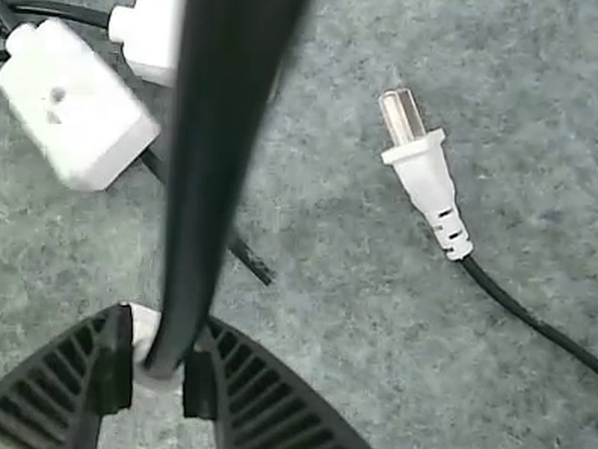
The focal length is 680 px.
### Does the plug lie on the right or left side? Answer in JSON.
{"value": "left"}

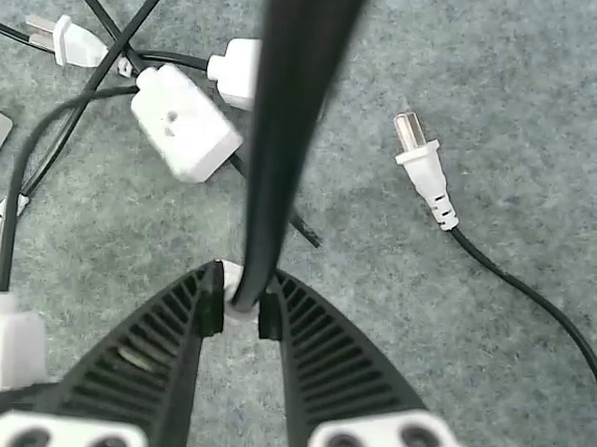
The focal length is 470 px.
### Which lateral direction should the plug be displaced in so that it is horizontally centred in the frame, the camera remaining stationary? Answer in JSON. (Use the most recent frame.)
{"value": "right"}

